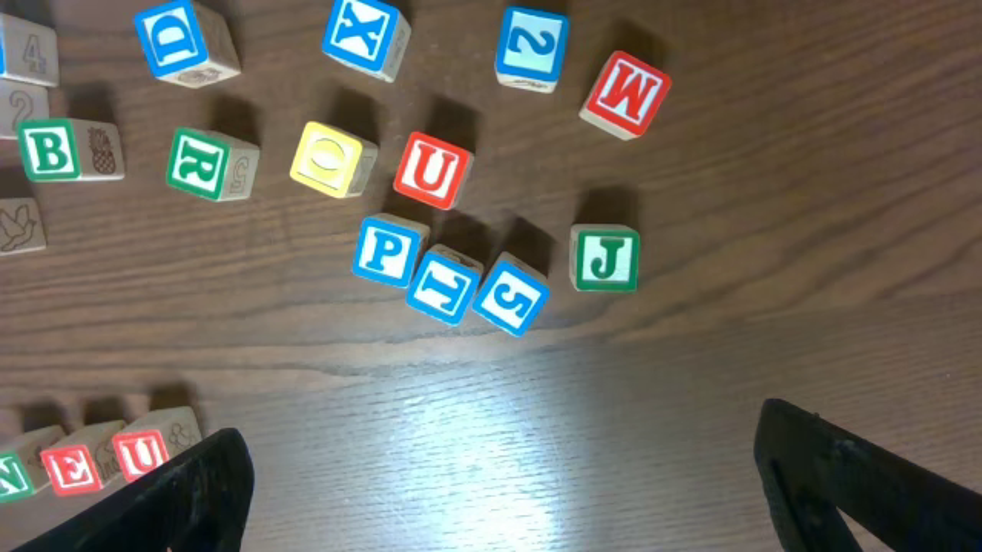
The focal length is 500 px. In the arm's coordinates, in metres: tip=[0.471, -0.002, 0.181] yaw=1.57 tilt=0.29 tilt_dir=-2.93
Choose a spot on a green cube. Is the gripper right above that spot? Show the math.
Green cube: at (605, 244)
Where the gripper would land: (507, 298)
Gap right in the image ≈ 0.048 m
Gap up in the image ≈ 0.027 m
Image right, in the arm's axes = (cos(yaw), sin(yaw)) = (cos(1.57), sin(1.57)) = (0.001, 1.000)
Image up, in the arm's axes = (-sin(yaw), cos(yaw)) = (-1.000, 0.001)
Move = gap right * image right + gap up * image up = 0.048 * (0.001, 1.000) + 0.027 * (-1.000, 0.001) = (-0.027, 0.048) m
Target = tip + move = (0.471, -0.002) + (-0.027, 0.048) = (0.444, 0.046) m
Distance to move = sqrt((-0.027)^2 + 0.048^2) = 0.055 m
Lined up (within 0.02 m)? 0.055 >= 0.02, so no
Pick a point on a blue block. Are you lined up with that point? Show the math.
Blue block: at (513, 296)
Where the gripper would land: (507, 298)
Gap right in the image ≈ 0.003 m
Gap up in the image ≈ 0.000 m
Image right, in the arm's axes = (cos(yaw), sin(yaw)) = (cos(1.57), sin(1.57)) = (0.001, 1.000)
Image up, in the arm's axes = (-sin(yaw), cos(yaw)) = (-1.000, 0.001)
Move = gap right * image right + gap up * image up = 0.003 * (0.001, 1.000) + 0.000 * (-1.000, 0.001) = (0.000, 0.003) m
Target = tip + move = (0.471, -0.002) + (0.000, 0.003) = (0.471, 0.001) m
Distance to move = sqrt(0.000^2 + 0.003^2) = 0.003 m
Lined up (within 0.02 m)? 0.003 < 0.02, so yes
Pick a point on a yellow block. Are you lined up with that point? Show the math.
Yellow block: at (329, 152)
Where the gripper would land: (507, 298)
Gap right in the image ≈ -0.087 m
Gap up in the image ≈ 0.071 m
Image right, in the arm's axes = (cos(yaw), sin(yaw)) = (cos(1.57), sin(1.57)) = (0.001, 1.000)
Image up, in the arm's axes = (-sin(yaw), cos(yaw)) = (-1.000, 0.001)
Move = gap right * image right + gap up * image up = -0.087 * (0.001, 1.000) + 0.071 * (-1.000, 0.001) = (-0.071, -0.087) m
Target = tip + move = (0.471, -0.002) + (-0.071, -0.087) = (0.400, -0.089) m
Distance to move = sqrt((-0.071)^2 + (-0.087)^2) = 0.112 m
Lined up (within 0.02 m)? 0.112 >= 0.02, so no
